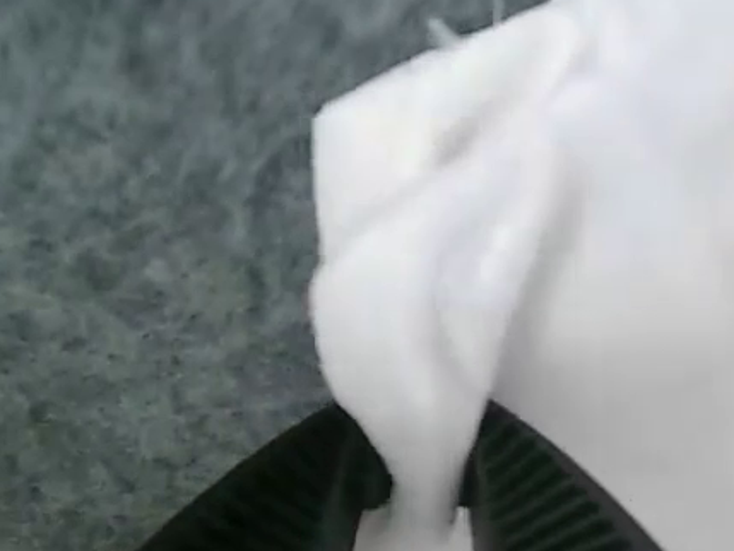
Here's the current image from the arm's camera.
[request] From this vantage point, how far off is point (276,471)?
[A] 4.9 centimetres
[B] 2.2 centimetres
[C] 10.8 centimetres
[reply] C
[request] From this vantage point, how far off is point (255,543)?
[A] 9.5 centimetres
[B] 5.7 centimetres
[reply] A
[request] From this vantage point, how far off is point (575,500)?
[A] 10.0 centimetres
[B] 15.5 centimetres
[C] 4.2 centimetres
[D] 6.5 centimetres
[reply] A
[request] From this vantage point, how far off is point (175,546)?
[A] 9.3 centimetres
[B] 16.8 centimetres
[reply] A
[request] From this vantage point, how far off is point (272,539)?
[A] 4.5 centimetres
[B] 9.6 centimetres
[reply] B
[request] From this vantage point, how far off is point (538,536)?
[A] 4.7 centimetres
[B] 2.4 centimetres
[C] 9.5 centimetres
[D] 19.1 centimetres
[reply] C
